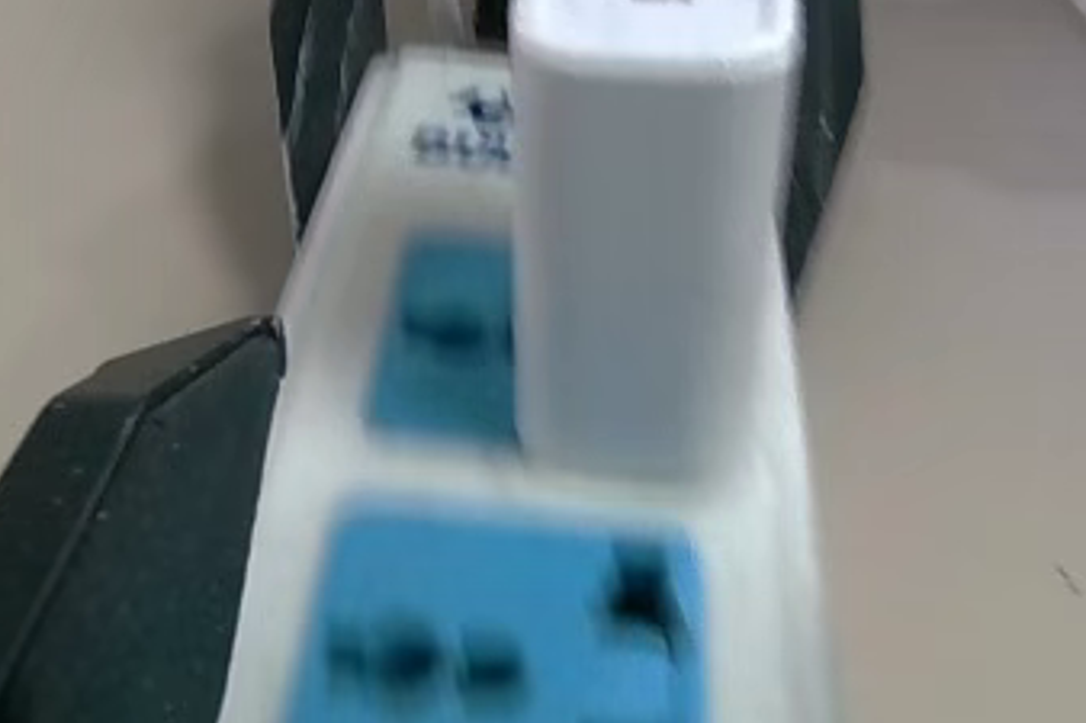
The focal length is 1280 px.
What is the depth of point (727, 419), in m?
0.125
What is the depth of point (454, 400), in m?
0.133
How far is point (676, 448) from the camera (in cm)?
12.5
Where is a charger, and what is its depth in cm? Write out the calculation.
Position in the image: (653, 139)
Edges: (515, 173), (785, 173)
Size in pixels = 785 - 515 = 270 px
Physical size: about 2.4 cm
Depth = focal length * physical size / size in pixels = 1280 * 2.4 / 270 = 11.4 cm
